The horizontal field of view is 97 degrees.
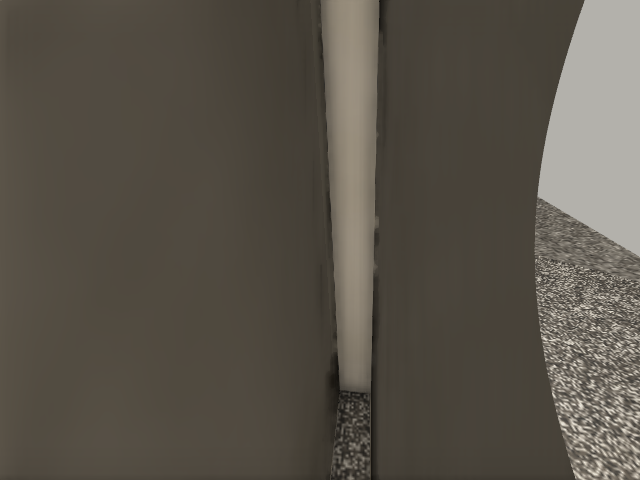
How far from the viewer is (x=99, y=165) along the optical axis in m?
0.075

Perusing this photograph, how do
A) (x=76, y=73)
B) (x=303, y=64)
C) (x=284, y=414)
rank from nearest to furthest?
(x=76, y=73) → (x=284, y=414) → (x=303, y=64)

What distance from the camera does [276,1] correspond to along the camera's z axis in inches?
8.36

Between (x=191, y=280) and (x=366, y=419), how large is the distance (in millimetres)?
701

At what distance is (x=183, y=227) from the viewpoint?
110mm

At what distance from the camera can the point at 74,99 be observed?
6.9cm

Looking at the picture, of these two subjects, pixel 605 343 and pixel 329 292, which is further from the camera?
pixel 605 343

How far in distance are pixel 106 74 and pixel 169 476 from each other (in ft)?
0.440

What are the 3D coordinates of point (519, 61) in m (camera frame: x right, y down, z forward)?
(0.013, -0.011, 0.018)

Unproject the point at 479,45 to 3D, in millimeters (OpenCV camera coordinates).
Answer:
(14, -17, 25)

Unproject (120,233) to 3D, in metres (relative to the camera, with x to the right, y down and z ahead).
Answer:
(-0.058, -0.002, 0.082)

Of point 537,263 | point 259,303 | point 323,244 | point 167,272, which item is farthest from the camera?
point 537,263

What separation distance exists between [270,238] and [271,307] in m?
0.051

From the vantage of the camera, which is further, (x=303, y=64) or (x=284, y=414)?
(x=303, y=64)

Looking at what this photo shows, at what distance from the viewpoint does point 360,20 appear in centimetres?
39.1

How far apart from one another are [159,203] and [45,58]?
1.75 inches

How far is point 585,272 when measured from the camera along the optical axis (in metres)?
1.126

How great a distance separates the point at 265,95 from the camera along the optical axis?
19.3 cm

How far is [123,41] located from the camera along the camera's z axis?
82 mm

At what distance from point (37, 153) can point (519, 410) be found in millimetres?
90

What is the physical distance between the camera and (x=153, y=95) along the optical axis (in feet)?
0.307

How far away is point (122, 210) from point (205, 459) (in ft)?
0.380

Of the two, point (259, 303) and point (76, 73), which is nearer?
point (76, 73)
